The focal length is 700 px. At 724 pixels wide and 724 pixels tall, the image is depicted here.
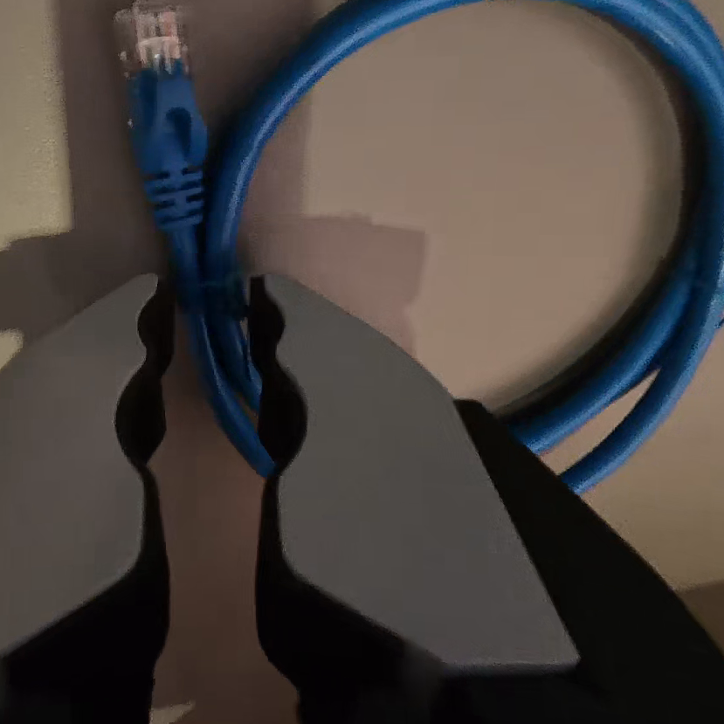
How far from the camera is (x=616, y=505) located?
202mm

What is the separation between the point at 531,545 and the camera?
3.21 inches

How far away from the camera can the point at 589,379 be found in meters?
0.184

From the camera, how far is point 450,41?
142 mm

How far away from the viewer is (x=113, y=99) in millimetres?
125

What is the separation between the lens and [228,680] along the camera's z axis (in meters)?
0.187

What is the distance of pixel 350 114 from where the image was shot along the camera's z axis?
0.141 m

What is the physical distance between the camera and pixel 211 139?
0.134m

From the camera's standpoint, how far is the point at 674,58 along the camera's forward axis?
149 millimetres
